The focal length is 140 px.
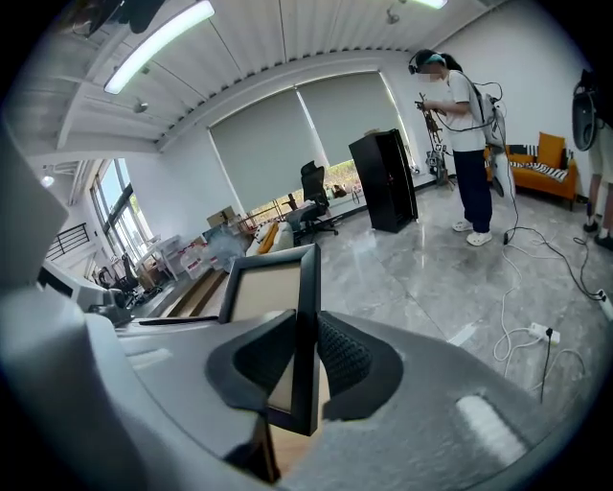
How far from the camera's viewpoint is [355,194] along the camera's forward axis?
8.335 feet

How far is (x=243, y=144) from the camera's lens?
2325mm

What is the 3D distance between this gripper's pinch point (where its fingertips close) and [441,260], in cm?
135.5

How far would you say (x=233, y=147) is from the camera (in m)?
2.325

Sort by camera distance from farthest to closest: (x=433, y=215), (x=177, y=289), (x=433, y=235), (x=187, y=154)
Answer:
(x=187, y=154), (x=177, y=289), (x=433, y=215), (x=433, y=235)

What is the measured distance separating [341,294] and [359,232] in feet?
3.619

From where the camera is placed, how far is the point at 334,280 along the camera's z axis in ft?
4.173

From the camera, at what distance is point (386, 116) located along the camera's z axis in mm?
2195

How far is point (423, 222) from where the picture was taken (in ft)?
4.892

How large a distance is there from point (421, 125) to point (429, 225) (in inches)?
99.98

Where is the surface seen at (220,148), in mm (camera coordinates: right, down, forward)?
(-1660, -1770, 2303)

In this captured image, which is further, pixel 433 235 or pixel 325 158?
pixel 325 158

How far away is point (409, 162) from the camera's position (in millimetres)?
2556

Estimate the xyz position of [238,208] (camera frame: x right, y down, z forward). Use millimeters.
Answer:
(-1342, -607, 2663)

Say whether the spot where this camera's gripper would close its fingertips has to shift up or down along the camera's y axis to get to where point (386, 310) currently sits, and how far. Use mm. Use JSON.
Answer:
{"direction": "down", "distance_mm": 397}

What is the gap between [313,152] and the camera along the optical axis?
8.105 feet

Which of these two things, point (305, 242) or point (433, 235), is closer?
point (433, 235)

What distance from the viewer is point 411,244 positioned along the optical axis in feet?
4.131

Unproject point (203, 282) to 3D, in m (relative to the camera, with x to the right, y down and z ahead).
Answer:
(-1.774, 0.740, 2.146)

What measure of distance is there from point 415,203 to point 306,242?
1.617m

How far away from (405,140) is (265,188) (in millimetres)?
3109

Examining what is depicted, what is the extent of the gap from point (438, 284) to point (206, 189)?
140.67 inches

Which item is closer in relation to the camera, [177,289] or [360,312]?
[360,312]

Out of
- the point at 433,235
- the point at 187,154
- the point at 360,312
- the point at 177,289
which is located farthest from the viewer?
the point at 187,154

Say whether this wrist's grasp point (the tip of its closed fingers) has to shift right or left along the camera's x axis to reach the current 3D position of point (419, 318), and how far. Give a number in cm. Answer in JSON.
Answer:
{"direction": "right", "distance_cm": 65.1}

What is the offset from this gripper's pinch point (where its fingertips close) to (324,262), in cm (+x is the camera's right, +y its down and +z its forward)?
(20.7, 20.3, 150.5)

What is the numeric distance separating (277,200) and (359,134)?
2.070m
